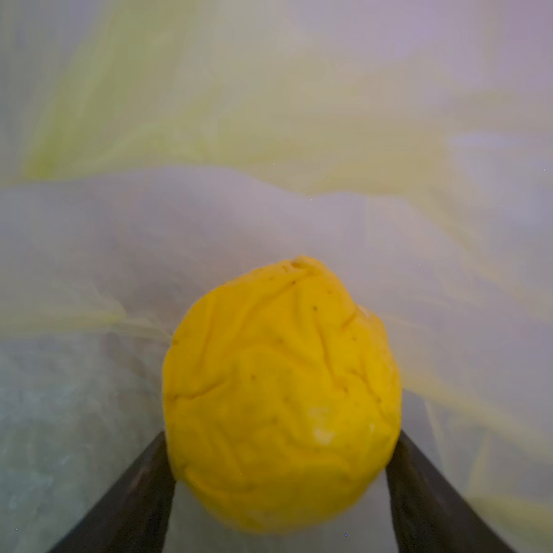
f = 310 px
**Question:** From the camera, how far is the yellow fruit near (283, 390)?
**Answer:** Looks like 2.8 in.

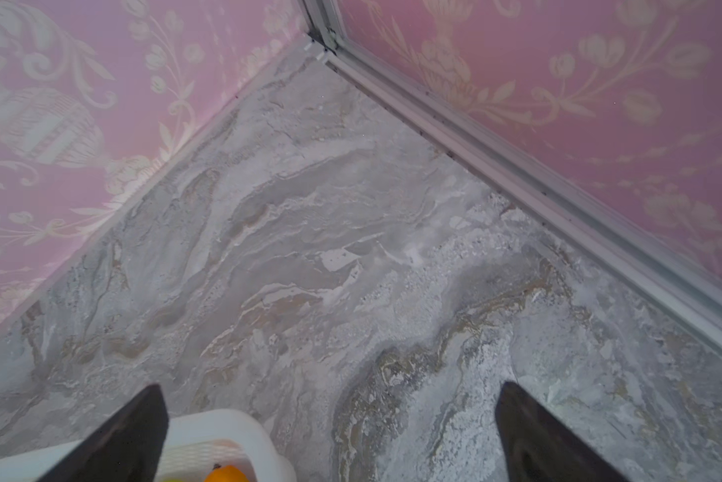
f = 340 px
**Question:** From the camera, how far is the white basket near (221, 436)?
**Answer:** Looks like 7.2 in.

